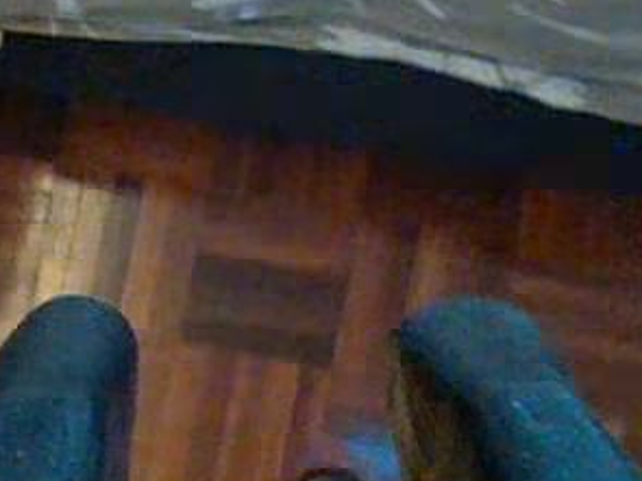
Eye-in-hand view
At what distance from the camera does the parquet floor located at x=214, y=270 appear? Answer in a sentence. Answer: The parquet floor located at x=214, y=270 appears at a camera distance of 701 mm.
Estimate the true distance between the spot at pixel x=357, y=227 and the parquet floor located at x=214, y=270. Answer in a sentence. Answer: The spot at pixel x=357, y=227 and the parquet floor located at x=214, y=270 are 120 mm apart.
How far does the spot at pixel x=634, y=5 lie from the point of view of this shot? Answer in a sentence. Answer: The distance between the camera and the spot at pixel x=634, y=5 comes out to 393 mm.
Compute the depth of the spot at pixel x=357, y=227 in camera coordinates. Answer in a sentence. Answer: The distance between the lens and the spot at pixel x=357, y=227 is 712 mm.
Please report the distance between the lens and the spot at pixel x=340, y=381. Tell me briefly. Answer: The depth of the spot at pixel x=340, y=381 is 694 mm.
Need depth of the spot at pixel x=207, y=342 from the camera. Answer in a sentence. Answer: Looking through the camera, the spot at pixel x=207, y=342 is about 693 mm away.
